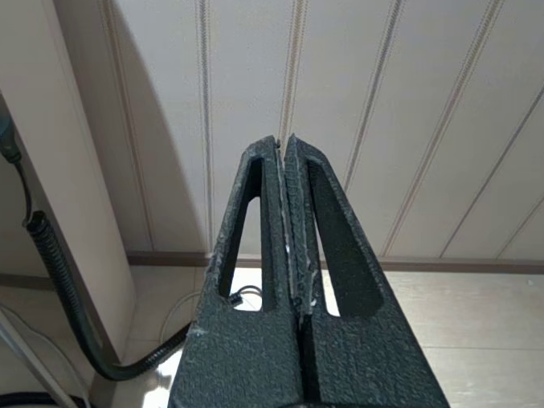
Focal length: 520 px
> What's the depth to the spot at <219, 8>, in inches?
25.3 inches
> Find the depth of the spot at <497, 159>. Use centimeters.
82.0 centimeters
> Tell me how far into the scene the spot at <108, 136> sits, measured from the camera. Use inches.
33.4 inches
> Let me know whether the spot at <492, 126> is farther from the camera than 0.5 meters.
Yes
